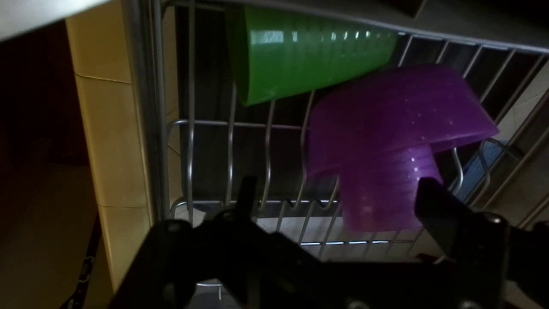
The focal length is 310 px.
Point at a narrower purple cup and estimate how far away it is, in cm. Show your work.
Pixel: (382, 198)
Endpoints: (339, 188), (468, 85)
Apparent size = sqrt((468 - 339)^2 + (188 - 85)^2) = 165 px
Real size ≈ 10.3 cm
Distance = focal length * real size / apparent size = 310 * 10.3 / 165 = 19.4 cm
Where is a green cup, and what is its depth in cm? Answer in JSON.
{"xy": [318, 55], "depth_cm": 15.3}
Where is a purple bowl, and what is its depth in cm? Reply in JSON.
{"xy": [394, 111], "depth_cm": 17.0}
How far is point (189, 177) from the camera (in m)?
0.242
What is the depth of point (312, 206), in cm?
32.9
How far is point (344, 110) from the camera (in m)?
0.189
